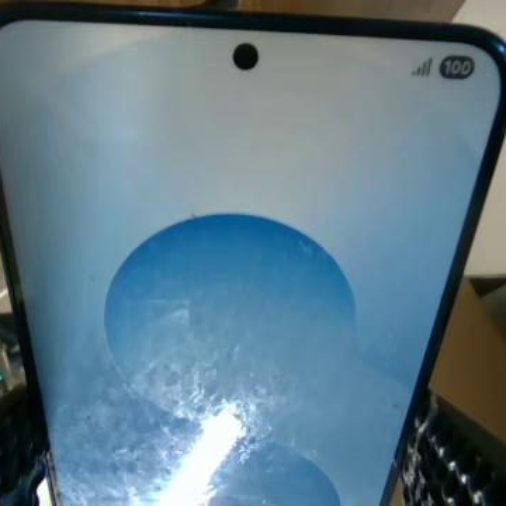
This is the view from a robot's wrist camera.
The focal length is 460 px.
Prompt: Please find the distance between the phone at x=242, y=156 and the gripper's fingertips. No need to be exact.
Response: My estimate: 2 inches.

